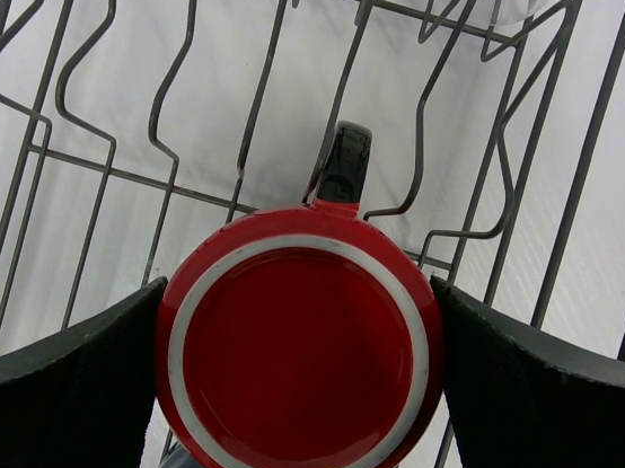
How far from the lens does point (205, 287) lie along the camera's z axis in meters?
0.106

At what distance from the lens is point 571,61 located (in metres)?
0.224

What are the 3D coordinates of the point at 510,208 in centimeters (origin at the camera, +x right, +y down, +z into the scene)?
(10.0, -1.3, 22.3)

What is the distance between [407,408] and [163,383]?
0.202 feet

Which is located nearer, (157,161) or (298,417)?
(298,417)

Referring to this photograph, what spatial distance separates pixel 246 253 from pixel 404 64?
158 millimetres

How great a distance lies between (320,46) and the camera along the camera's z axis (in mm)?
219

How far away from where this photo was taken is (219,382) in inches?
4.41

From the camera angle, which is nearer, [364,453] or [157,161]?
[364,453]

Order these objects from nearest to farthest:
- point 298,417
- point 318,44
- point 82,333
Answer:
1. point 82,333
2. point 298,417
3. point 318,44

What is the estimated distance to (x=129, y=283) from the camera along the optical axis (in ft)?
0.725

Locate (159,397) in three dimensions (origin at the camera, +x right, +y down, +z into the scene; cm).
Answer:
(-3.9, 4.1, 11.1)

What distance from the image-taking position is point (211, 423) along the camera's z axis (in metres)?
0.111

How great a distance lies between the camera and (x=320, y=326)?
0.112 metres

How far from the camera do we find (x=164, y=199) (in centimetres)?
21.9

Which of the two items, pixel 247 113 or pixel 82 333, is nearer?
pixel 82 333

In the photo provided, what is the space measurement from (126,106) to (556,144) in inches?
8.65

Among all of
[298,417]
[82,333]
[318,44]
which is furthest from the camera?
[318,44]

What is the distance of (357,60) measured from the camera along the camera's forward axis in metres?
0.219

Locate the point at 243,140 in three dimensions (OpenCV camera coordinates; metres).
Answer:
(-0.035, -0.047, 0.221)

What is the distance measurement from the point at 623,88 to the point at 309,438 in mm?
233

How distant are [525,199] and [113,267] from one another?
0.695 feet

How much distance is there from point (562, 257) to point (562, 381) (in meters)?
0.183
